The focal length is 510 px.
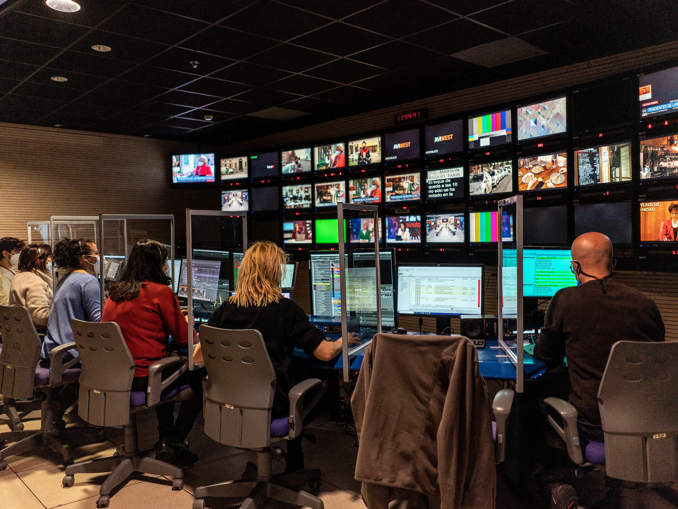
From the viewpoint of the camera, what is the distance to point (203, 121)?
690 cm

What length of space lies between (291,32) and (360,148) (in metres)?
2.16

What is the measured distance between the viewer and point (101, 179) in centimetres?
764

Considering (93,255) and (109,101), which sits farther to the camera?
(109,101)

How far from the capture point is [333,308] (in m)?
3.59

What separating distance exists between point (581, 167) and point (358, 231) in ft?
8.22

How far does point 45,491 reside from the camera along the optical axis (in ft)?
9.33

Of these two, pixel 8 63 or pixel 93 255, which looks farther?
pixel 8 63

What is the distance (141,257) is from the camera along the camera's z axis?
3017 millimetres

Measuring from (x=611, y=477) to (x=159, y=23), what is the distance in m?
3.90

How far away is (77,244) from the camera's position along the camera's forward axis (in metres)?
3.42

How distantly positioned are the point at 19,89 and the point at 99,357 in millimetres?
4051

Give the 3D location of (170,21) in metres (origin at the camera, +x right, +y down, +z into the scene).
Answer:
(-1.22, -1.68, 3.70)

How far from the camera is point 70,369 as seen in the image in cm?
326

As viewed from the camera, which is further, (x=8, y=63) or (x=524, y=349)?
(x=8, y=63)

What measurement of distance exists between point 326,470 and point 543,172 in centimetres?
308

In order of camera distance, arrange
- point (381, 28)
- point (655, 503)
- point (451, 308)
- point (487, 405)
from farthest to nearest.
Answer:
1. point (381, 28)
2. point (451, 308)
3. point (655, 503)
4. point (487, 405)

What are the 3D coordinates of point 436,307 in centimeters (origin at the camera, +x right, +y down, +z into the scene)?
(61, 33, 323)

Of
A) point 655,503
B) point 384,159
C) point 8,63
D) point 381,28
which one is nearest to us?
point 655,503

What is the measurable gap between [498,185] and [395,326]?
2272 millimetres

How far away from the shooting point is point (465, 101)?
5448mm

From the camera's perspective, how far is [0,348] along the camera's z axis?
390 centimetres

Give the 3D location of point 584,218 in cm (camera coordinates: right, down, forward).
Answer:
(202, -30, 423)
